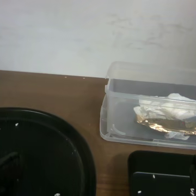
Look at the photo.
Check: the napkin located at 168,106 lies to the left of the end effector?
no
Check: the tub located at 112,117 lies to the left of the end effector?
no
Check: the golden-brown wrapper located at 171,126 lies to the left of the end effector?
no
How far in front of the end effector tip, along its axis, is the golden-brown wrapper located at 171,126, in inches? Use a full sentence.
Looking down the gripper's axis, the fingertips are behind the golden-brown wrapper located at 171,126 by 8.9 in.
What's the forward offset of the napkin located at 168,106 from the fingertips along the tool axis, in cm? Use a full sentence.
Along the gripper's pointing direction, the napkin located at 168,106 lies ahead of the fingertips by 20.4 cm.
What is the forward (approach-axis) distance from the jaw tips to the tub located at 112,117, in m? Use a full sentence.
Depth-wise, along the approach, the tub located at 112,117 lies in front of the fingers by 0.223 m.
